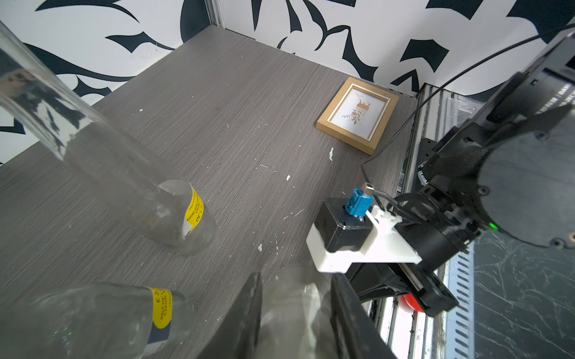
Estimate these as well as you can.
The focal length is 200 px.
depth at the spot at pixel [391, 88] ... 25.0 inches.
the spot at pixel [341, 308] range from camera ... 2.9 inches.
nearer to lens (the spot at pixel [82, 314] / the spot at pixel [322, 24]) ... The spot at pixel [82, 314].
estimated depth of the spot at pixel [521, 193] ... 4.0 inches.
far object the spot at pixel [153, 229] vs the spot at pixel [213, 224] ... The spot at pixel [213, 224].
